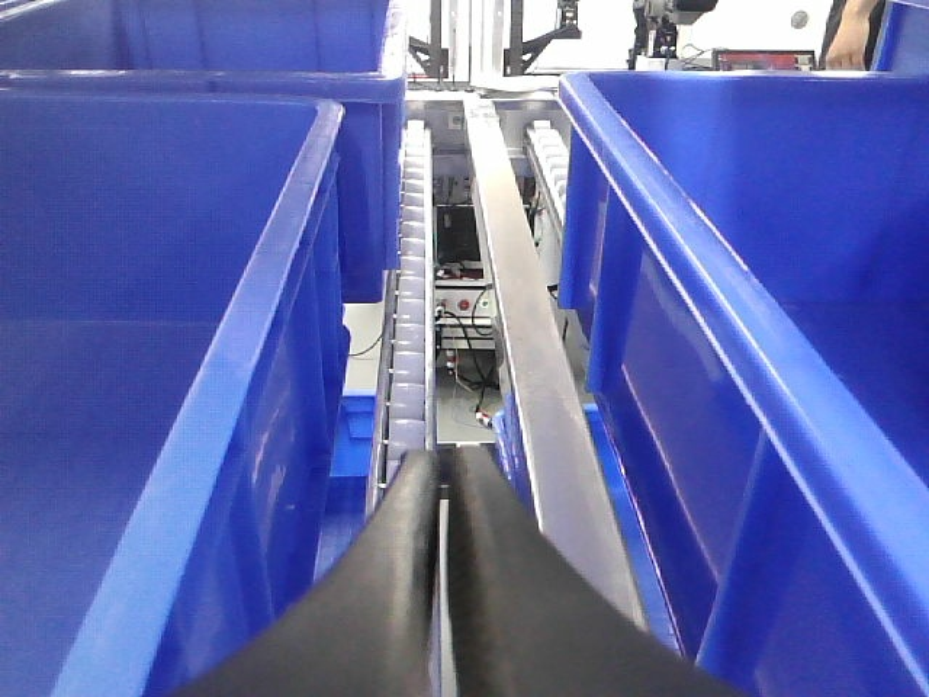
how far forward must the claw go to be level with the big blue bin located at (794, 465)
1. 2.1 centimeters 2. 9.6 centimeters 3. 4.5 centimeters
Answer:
3
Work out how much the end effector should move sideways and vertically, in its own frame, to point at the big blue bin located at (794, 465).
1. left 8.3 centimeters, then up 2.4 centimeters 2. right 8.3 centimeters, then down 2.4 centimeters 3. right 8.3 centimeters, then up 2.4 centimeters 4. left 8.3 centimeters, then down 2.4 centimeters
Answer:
2
